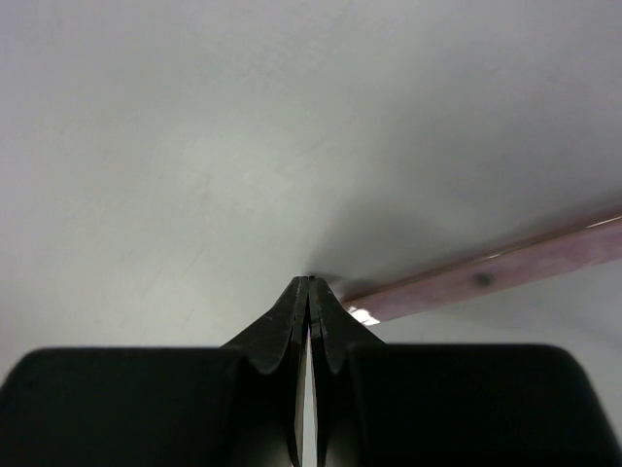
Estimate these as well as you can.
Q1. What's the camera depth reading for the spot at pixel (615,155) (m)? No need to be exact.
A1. 0.11 m.

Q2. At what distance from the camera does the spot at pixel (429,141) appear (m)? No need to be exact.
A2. 0.12 m.

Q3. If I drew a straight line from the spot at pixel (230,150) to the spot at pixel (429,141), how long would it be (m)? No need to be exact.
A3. 0.07 m.

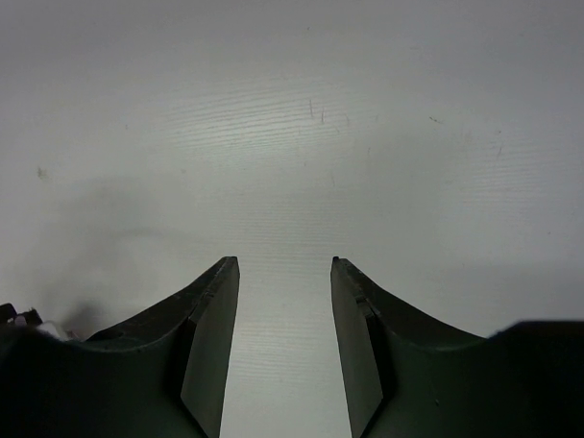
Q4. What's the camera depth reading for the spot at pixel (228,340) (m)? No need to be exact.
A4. 0.13 m.

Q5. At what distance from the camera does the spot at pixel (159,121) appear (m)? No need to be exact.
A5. 0.38 m.

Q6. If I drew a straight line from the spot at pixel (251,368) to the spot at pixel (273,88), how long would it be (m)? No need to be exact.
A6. 0.27 m.

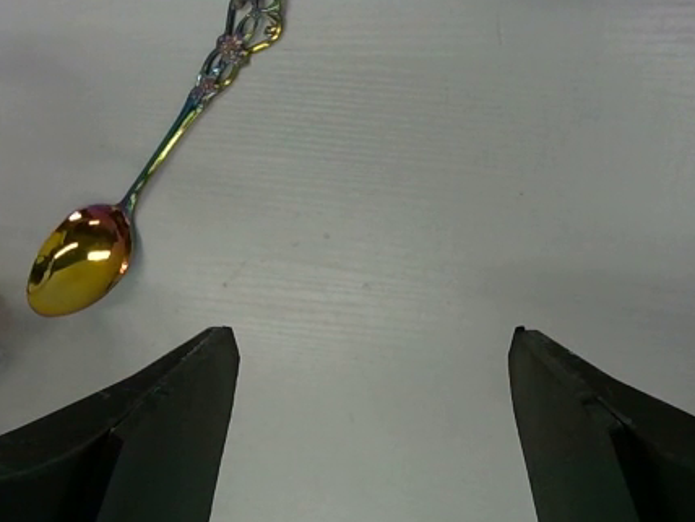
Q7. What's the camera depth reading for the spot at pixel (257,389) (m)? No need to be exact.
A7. 0.34 m.

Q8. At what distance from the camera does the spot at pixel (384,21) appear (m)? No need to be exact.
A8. 0.25 m.

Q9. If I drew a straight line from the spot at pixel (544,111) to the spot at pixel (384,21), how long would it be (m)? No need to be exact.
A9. 0.07 m.

